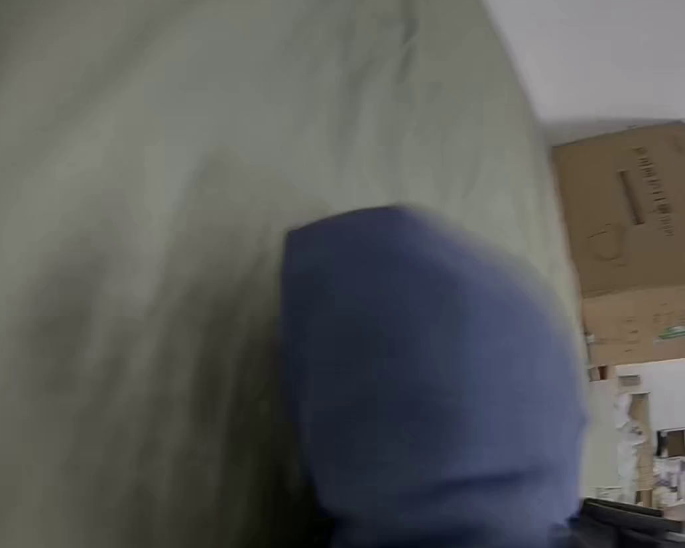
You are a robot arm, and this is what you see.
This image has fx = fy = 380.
Find the difference in distance from the camera, the spot at 318,133 versus the spot at 450,325. Roughly is fine. Say it as you would aloud.
Five centimetres.
Tell me the distance between the spot at 223,180 and the spot at 416,519. Roughly is fine. Say it as you would aloud.
Eight centimetres.
What is the distance between the camera and the spot at 223,180? Roughly is fine. Say it as you would aloud.
Nine centimetres.
Compared with the spot at 416,519, is the spot at 288,131 closer to the camera?
No.
Find the depth of the spot at 421,541. Roughly is fine. Say it as you would aloud.
Five centimetres.
